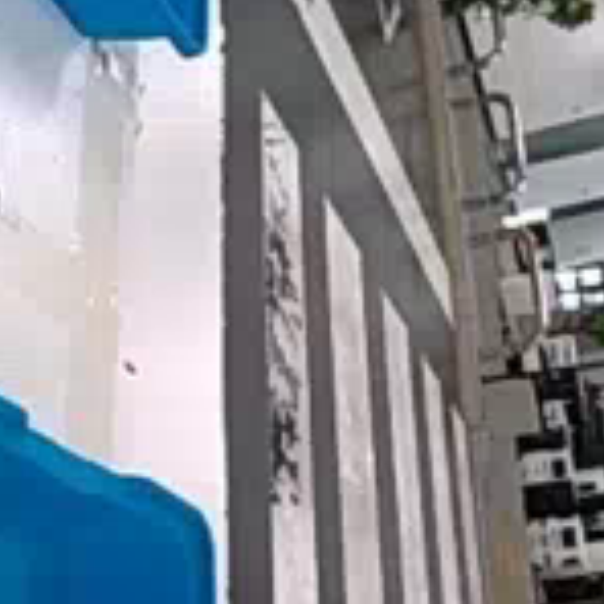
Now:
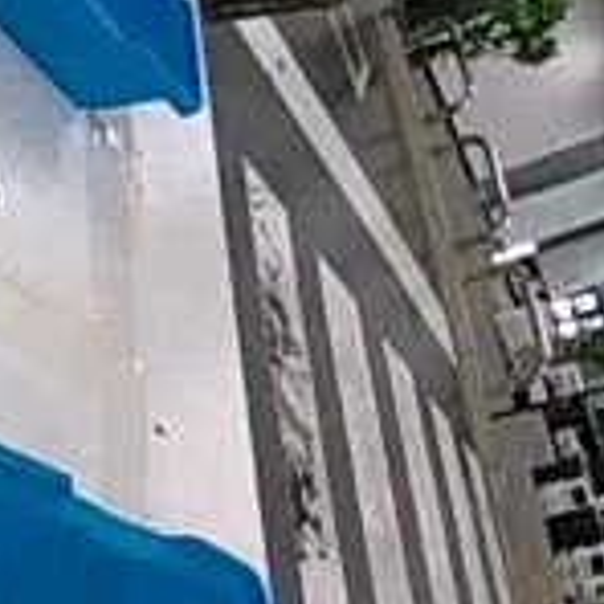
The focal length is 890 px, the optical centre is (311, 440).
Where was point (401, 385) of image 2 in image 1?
[395, 341]
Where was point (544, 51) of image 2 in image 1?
[581, 14]
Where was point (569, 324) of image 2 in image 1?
[571, 296]
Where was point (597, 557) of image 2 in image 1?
[569, 529]
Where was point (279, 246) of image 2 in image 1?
[287, 187]
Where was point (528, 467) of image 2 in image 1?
[513, 434]
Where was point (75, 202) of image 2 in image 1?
[68, 133]
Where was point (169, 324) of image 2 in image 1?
[152, 264]
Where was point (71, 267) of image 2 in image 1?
[57, 199]
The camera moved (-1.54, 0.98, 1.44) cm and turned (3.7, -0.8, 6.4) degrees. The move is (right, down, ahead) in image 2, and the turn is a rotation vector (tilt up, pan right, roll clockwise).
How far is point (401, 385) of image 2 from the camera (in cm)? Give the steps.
In image 1: (395, 341)
Lens distortion: small
Corrected for the turn = (395, 341) rotated by (-3.7, 0.8, -6.4) degrees = (399, 389)
Shift in y = 389 − 385 = 4 px, too small to triangulate
Depth ≈ 495.3 cm
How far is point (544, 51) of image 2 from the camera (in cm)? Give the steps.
In image 1: (581, 14)
Lens distortion: small
Corrected for the turn = (581, 14) rotated by (-3.7, 0.8, -6.4) degrees = (542, 54)
Shift in y = 54 − 51 = 3 px, too small to triangulate
Depth ≈ 704.5 cm
